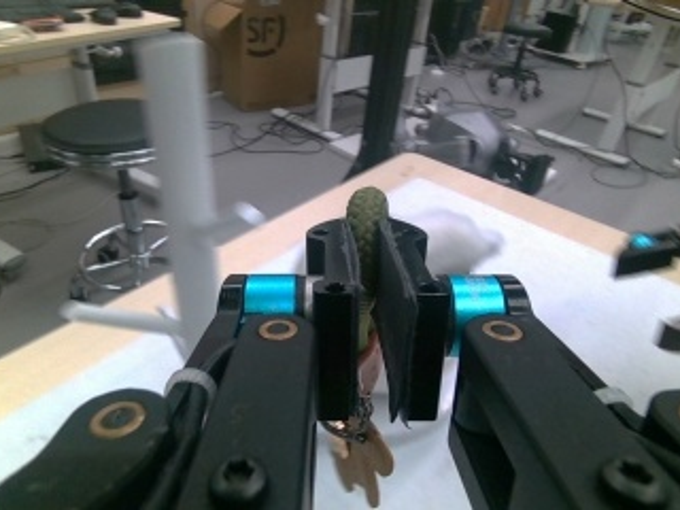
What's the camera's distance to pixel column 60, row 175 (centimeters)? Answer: Around 182.5 cm
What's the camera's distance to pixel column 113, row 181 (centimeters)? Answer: Around 182.8 cm
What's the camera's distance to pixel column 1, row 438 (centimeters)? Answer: Around 29.3 cm
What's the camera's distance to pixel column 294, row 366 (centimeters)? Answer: Around 6.6 cm
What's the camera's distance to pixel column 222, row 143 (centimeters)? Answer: Around 231.8 cm
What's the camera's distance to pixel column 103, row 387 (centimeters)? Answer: Around 33.3 cm
